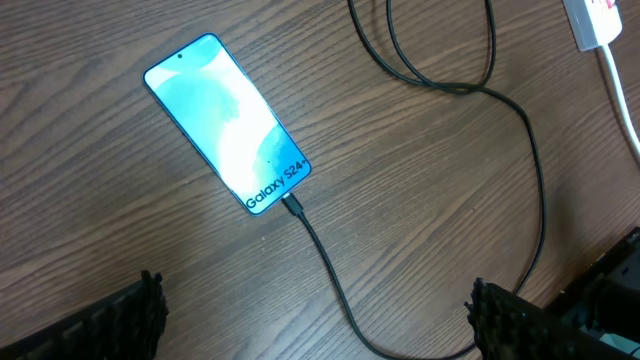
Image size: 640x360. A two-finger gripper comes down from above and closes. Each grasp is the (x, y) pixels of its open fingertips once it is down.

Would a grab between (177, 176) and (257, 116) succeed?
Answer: No

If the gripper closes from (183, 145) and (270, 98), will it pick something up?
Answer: Yes

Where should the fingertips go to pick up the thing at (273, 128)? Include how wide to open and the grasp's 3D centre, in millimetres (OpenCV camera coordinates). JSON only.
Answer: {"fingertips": [[203, 171], [281, 113]], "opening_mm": 90, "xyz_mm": [-72, -36, 303]}

